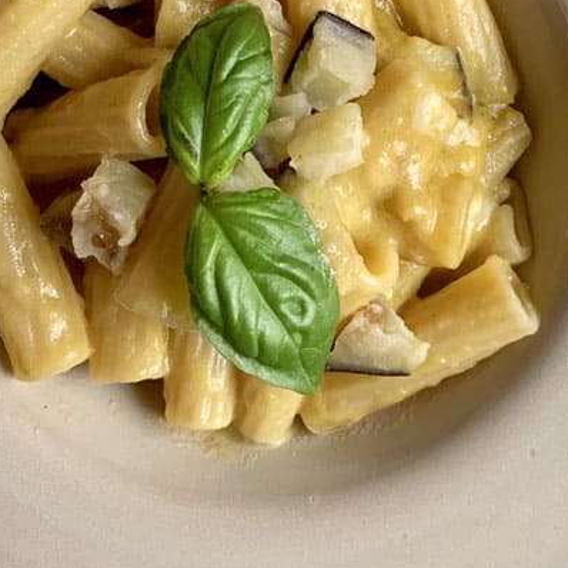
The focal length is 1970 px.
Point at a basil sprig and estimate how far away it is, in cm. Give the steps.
Pixel: (253, 226)
Edge pixels: (201, 23), (287, 388)
Size in pixels = sqrt((287 - 201)**2 + (388 - 23)**2) = 375 px
Physical size ~ 7.4 cm
Depth = focal length * physical size / size in pixels = 1970 * 7.4 / 375 = 38.9 cm
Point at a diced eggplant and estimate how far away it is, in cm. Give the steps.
Pixel: (110, 211)
Edge pixels: (93, 259), (127, 163)
Size in pixels = sqrt((127 - 93)**2 + (259 - 163)**2) = 102 px
Physical size ~ 2.1 cm
Depth = focal length * physical size / size in pixels = 1970 * 2.1 / 102 = 40.6 cm
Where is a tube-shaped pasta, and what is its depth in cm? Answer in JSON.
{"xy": [6, 247], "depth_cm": 41.3}
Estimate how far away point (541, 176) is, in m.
0.443
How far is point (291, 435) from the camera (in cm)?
44.0
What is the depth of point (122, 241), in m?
0.408
